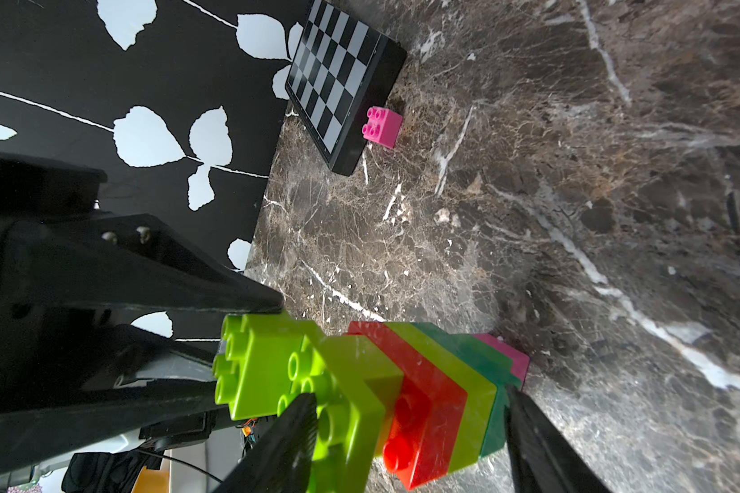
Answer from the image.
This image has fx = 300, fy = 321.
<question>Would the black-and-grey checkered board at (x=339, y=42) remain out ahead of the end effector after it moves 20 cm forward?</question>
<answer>Yes</answer>
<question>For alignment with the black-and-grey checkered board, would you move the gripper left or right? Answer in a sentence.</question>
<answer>To line up with the black-and-grey checkered board, the gripper must shift left.</answer>
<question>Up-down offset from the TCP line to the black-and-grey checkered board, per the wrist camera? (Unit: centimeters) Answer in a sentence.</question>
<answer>According to the wrist camera, the black-and-grey checkered board sits relative to the claw's center line at 11.8 cm up.</answer>
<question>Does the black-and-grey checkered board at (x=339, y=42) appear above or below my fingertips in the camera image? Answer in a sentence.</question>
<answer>The black-and-grey checkered board at (x=339, y=42) appears above the fingertips in the camera image.</answer>
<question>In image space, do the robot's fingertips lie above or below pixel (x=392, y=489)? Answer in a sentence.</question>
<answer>In the camera image, the robot's fingertips are above pixel (x=392, y=489).</answer>
